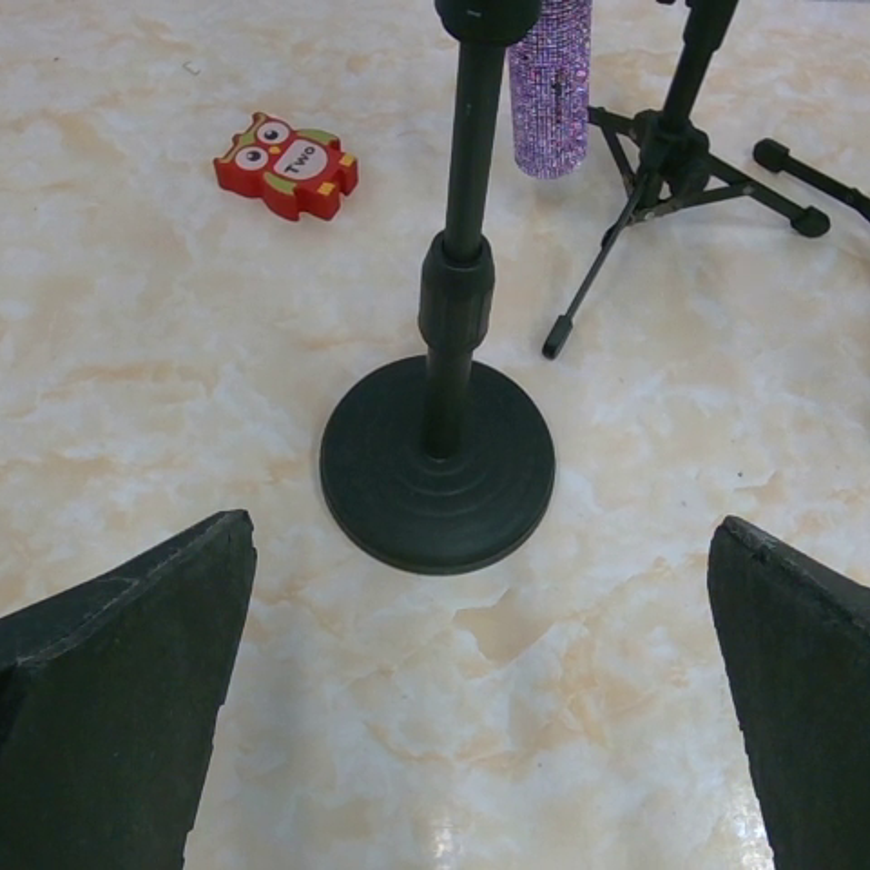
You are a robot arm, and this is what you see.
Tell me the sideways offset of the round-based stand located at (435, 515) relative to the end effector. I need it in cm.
left by 1.7cm
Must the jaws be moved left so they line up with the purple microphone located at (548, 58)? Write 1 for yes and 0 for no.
0
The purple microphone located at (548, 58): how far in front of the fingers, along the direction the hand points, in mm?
271mm
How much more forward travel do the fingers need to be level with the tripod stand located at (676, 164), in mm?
285mm
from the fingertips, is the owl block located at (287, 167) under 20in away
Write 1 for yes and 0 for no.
1
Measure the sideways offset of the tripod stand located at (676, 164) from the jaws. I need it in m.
right by 0.104m
